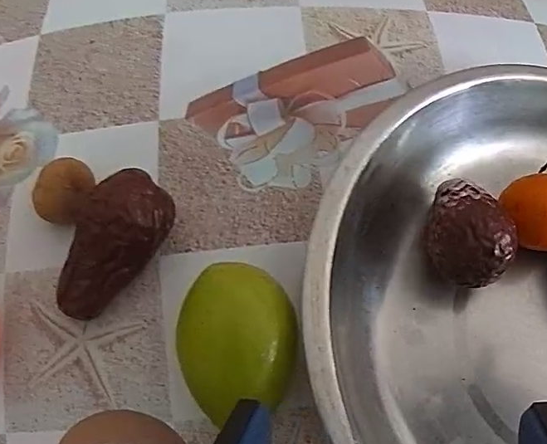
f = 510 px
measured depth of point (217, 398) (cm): 14.5
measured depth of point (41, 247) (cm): 18.9
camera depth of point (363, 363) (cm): 16.5
